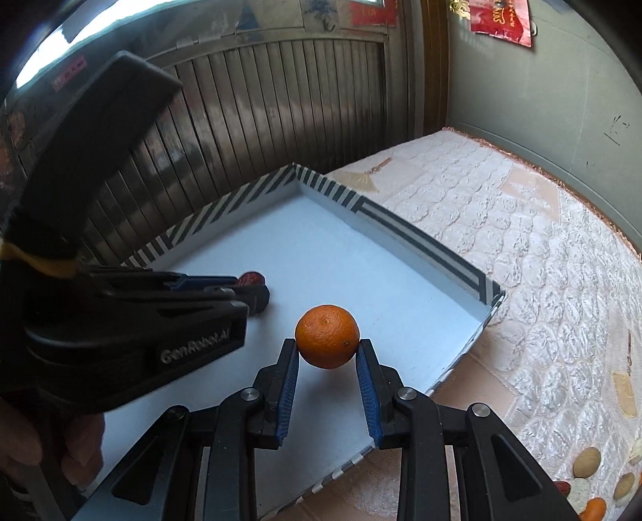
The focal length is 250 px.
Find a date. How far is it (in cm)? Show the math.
Location: (253, 279)
Edge pixels: (238, 278), (265, 278)
Size in pixels = 265 - 238 = 27 px
True size ≈ 1.9 cm
Distance = focal length · true size / size in pixels = 250 · 1.9 / 27 = 17.6 cm
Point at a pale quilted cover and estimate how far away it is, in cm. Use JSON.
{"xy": [502, 225], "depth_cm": 20.2}
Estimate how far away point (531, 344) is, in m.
0.126
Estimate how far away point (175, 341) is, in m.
0.056
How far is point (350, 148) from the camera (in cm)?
44.2
